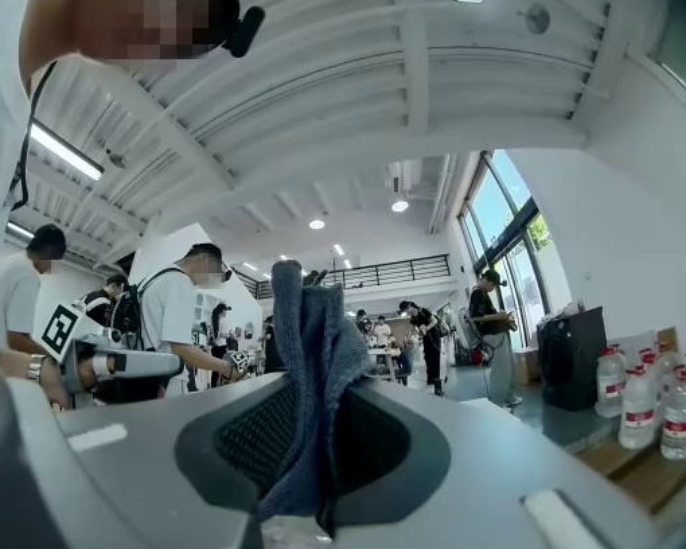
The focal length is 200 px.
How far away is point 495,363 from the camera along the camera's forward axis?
1.716m

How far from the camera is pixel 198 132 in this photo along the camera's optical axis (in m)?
1.325

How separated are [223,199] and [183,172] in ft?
1.930

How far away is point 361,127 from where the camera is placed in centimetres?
160.2

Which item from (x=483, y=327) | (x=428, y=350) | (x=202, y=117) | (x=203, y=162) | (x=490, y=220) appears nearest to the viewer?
(x=202, y=117)

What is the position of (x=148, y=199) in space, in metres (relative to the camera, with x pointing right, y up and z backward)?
(-2.552, 1.019, -1.911)

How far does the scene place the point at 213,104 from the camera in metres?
1.135

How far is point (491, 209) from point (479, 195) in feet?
2.128

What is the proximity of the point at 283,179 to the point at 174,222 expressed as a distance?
1.672 meters

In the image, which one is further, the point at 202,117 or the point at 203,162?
the point at 203,162

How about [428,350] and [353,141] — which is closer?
[353,141]

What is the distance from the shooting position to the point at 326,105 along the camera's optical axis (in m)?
1.367

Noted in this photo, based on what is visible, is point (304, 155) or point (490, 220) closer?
point (304, 155)

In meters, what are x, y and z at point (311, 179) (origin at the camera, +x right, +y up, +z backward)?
(-0.292, 0.918, -1.840)

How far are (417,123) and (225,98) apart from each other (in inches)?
61.06

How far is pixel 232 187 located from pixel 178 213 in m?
0.962

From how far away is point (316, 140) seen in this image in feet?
5.569

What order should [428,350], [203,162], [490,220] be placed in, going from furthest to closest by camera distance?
[490,220] → [428,350] → [203,162]

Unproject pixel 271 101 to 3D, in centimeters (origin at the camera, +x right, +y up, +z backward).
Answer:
(-53.4, 137.7, -125.8)

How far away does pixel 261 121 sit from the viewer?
1.400 meters

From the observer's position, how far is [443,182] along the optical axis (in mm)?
5082

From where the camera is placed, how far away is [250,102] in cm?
121.3

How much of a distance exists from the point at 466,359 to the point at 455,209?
4424 millimetres
